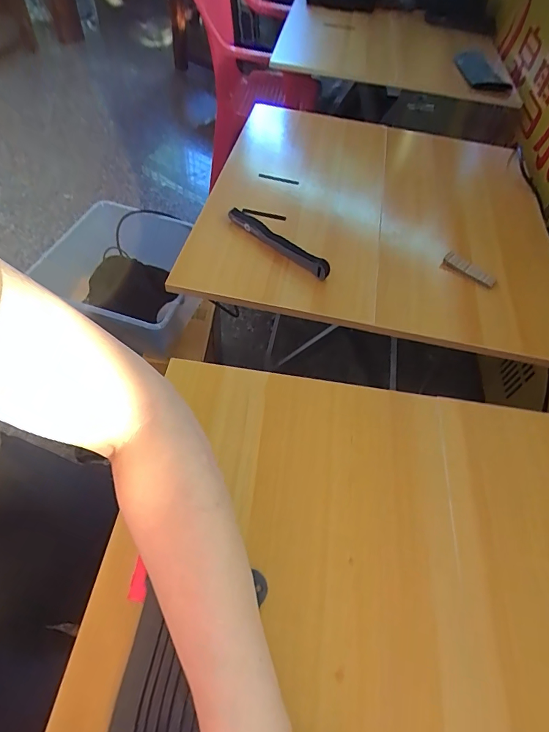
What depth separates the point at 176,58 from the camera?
2.046m

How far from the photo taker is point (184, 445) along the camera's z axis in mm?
278

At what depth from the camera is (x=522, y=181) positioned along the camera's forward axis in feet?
3.255

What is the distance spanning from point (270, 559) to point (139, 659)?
0.118m

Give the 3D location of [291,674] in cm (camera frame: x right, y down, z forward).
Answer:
(1.2, 22.6, 30.2)

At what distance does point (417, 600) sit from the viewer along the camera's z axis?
0.341m

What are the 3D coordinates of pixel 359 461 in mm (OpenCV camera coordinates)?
(84, 94, 406)

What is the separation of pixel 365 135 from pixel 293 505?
809 mm

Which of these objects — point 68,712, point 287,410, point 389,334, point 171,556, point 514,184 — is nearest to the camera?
point 171,556

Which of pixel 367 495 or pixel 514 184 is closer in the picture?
pixel 367 495

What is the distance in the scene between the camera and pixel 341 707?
292 millimetres

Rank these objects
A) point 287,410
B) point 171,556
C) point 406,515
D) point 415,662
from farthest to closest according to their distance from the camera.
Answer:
point 287,410 > point 406,515 > point 415,662 > point 171,556

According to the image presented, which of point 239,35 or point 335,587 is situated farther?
point 239,35

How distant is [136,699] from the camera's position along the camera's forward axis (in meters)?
0.288

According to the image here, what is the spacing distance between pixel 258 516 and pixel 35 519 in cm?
25.4

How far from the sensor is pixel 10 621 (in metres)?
0.388

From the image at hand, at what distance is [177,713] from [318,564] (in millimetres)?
142

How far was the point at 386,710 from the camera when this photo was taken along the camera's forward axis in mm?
296

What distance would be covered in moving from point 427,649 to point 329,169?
105.8cm

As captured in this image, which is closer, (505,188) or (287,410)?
(287,410)

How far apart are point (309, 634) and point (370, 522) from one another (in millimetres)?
105

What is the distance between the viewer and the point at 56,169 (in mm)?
1534

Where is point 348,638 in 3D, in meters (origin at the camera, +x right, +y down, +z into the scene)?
(0.057, 0.211, 0.318)
